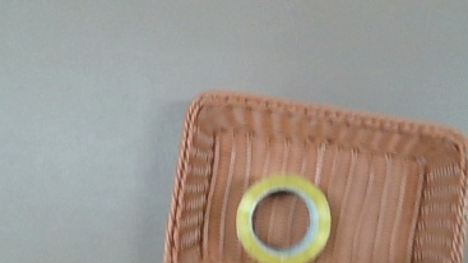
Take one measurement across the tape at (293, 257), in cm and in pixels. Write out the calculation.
Physical size ≈ 11.9 cm
Opposite edges: (236, 221), (330, 221)
Size in the image = 330 - 236 = 94 px
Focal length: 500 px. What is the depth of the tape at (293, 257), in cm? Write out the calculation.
Distance from the camera = focal length · physical size / size in the image = 500 · 11.9 / 94 = 63.3 cm
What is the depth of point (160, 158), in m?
0.643
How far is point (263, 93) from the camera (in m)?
0.644
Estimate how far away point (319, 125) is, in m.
0.601
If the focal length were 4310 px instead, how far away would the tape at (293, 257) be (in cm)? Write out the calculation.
Distance from the camera = focal length · physical size / size in the image = 4310 · 11.9 / 94 = 545.6 cm
